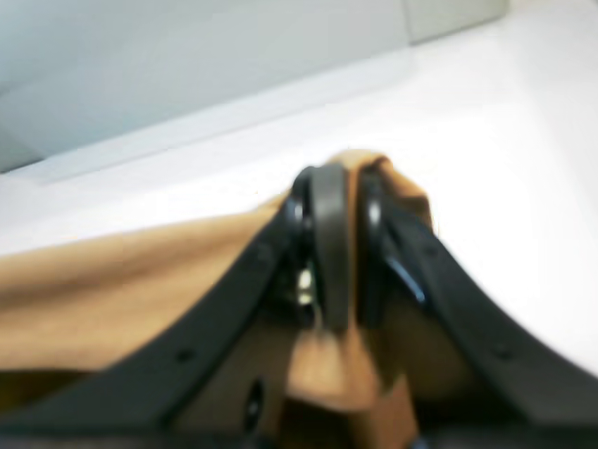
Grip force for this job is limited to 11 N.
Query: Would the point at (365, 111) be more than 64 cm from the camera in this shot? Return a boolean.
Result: False
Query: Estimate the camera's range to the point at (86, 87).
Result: Approx. 53.9 cm
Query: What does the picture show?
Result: A dark gripper pinches a tan cloth above a white surface, with a pale grey object in the background.
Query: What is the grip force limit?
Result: The grip force limit is 11 N.
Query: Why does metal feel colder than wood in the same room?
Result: Metal conducts heat away from your skin faster than wood does.
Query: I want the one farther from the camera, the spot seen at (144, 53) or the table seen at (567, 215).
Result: The spot seen at (144, 53)
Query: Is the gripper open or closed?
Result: Closed on the cloth
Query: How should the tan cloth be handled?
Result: Grip it firmly at a fold and move it slowly so it doesn't slip or snag.
